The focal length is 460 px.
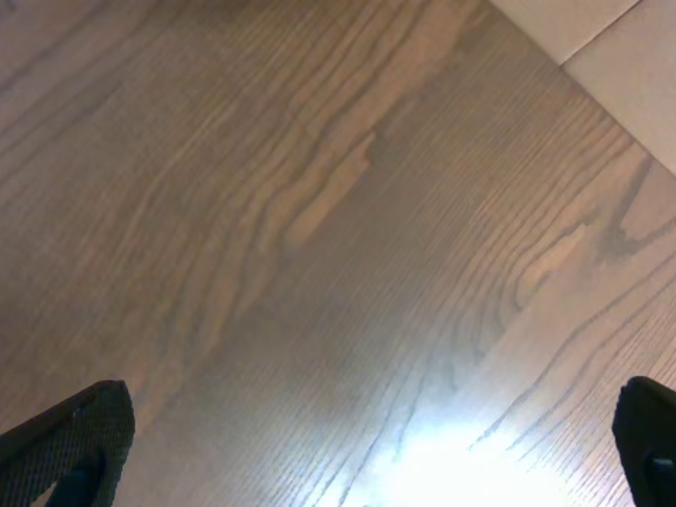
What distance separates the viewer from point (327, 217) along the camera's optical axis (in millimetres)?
382

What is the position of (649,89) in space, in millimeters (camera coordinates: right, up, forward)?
(243, 128, 334)

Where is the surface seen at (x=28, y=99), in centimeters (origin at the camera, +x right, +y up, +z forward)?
(-24.2, 12.1, 37.6)

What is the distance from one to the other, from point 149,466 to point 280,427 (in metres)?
0.11

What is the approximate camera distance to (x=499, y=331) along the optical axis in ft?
1.26

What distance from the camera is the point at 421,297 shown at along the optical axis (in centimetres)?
38.3

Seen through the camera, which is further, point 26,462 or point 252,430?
point 252,430

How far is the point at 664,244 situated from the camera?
388 millimetres

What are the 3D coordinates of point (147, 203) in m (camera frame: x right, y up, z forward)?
(-0.152, 0.040, 0.378)

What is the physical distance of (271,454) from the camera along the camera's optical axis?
380 millimetres

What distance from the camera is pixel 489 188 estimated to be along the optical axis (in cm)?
38.4

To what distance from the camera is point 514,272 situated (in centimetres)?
38.5

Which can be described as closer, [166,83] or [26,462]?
[26,462]

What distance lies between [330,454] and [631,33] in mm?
397

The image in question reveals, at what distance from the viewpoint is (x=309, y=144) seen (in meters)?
0.38

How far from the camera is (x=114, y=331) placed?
14.87 inches

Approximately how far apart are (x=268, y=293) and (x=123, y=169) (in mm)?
152

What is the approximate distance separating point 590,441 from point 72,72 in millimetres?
533

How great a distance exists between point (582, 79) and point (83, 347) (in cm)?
47.1

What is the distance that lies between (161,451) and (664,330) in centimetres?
44.5
